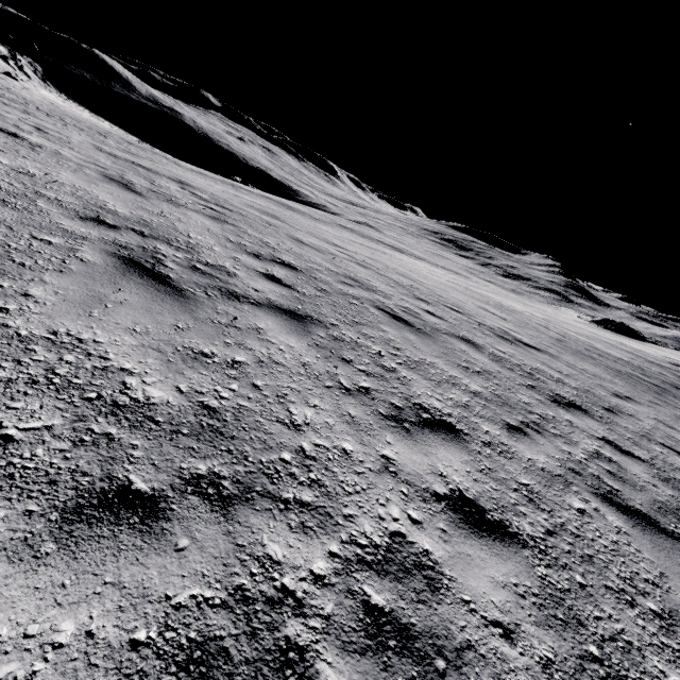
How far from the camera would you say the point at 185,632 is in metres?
1.30

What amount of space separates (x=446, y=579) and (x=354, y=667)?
79 cm

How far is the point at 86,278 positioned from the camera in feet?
10.2

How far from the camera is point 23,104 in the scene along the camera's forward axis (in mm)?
34875

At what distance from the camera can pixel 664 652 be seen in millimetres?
2166

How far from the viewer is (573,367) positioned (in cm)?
929

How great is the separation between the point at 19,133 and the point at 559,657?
1088 centimetres

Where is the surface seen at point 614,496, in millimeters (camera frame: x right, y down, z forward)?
(3004, 1714, 3719)

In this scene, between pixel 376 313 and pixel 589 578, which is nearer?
pixel 589 578

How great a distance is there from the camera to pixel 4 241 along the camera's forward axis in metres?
3.07

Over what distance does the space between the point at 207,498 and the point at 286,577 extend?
560 mm

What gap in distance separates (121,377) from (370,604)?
6.62 ft

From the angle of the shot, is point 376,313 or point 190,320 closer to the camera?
point 190,320

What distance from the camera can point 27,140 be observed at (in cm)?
651

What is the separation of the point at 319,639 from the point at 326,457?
107cm

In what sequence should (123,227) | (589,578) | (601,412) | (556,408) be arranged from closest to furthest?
(589,578) < (123,227) < (556,408) < (601,412)

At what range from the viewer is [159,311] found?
10.4ft

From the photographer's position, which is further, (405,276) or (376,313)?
(405,276)

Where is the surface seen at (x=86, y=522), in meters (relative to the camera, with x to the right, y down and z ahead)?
(-1.10, 0.79, 1.48)

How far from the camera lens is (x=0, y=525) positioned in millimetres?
1349

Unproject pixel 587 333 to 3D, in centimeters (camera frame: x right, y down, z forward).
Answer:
(1631, -46, 2245)

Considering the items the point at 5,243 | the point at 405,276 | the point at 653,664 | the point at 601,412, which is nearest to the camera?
the point at 653,664

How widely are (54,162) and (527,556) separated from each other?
8.52 metres
